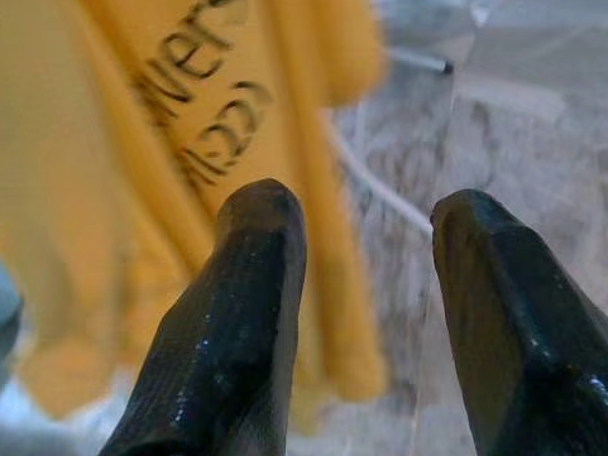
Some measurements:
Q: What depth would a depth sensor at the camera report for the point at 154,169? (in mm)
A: 197 mm
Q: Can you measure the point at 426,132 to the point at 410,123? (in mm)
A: 46 mm
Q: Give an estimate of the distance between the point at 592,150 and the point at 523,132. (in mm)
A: 144 mm
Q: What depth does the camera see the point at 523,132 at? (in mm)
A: 1105 mm
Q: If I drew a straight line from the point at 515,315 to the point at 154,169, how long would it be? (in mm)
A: 160 mm
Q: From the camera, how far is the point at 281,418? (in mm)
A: 69 mm
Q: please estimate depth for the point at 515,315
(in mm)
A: 64 mm
